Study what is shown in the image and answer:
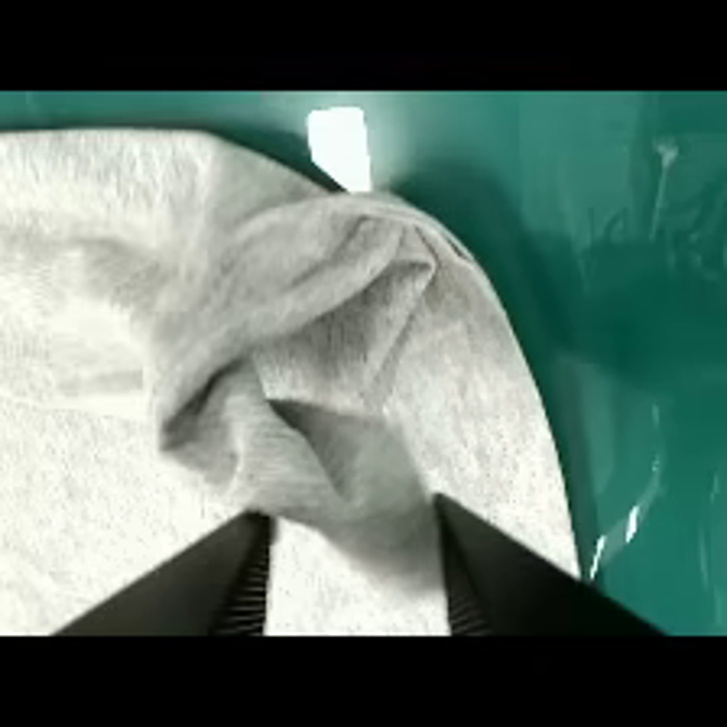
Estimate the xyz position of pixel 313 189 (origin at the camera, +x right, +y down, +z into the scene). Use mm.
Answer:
(-1, -55, 190)

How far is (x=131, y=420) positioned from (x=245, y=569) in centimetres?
11.2

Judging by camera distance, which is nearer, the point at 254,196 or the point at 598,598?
the point at 598,598

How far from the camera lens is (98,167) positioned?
20.2cm

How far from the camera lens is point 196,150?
0.627 ft

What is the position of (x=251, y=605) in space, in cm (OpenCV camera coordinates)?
(-1.2, 3.8, 14.1)

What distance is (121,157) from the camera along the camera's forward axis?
19.9 centimetres

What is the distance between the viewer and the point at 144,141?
196 mm

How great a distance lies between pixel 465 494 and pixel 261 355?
0.218 feet

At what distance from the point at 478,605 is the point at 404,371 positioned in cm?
7.8

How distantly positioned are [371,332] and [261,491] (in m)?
0.055

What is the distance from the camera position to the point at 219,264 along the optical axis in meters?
0.188

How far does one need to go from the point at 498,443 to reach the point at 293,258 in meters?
0.071

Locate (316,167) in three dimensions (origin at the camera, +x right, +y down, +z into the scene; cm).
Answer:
(0.0, -6.1, 19.1)

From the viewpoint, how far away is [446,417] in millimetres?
195

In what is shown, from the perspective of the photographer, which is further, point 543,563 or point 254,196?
point 254,196

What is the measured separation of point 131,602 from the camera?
0.113 metres

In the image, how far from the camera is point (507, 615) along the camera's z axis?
11.3 centimetres

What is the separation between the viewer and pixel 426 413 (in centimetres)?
19.5

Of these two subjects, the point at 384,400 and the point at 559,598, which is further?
the point at 384,400

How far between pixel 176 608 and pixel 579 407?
12.4cm
